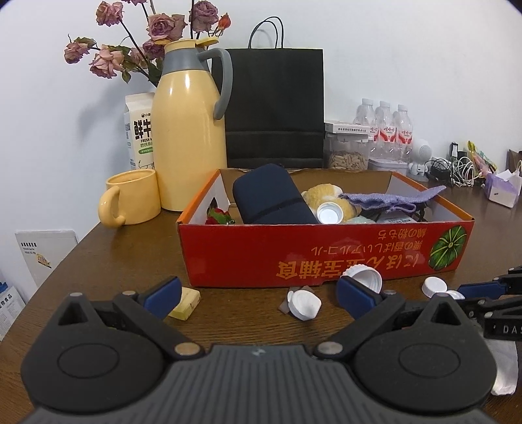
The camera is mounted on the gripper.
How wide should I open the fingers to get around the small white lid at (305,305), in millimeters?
The small white lid at (305,305): about 31 mm.
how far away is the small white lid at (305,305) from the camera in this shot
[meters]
The small white lid at (305,305) sits about 0.198 m away.
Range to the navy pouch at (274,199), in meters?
The camera is 0.266 m from the navy pouch at (274,199).
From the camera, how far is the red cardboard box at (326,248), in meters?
Approximately 0.211 m.
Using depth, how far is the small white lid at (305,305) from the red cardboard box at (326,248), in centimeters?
Just about 5.4 cm.
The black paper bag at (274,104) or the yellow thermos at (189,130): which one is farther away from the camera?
The black paper bag, by depth.
